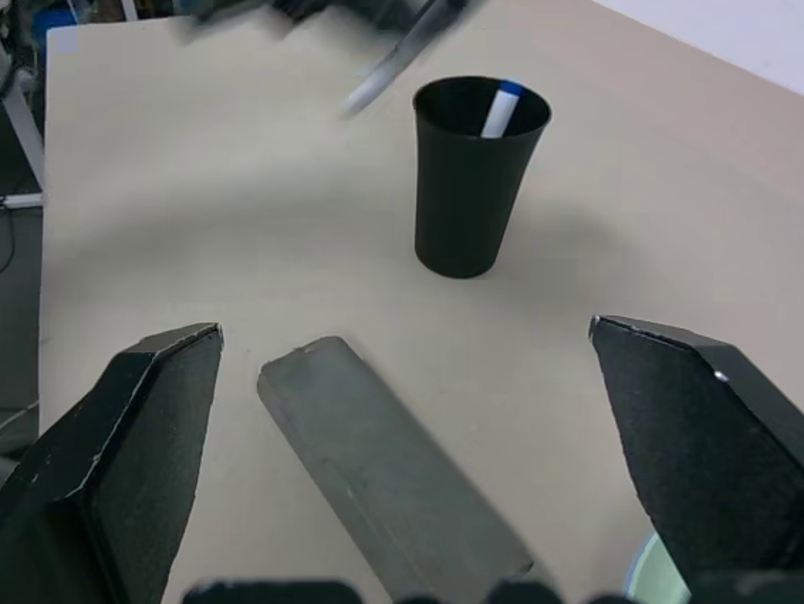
> Let's figure out how wide the cup is. [m]
0.066m
> Give an estimate of the distance between the blue-capped marker and the cup. [m]
0.051m
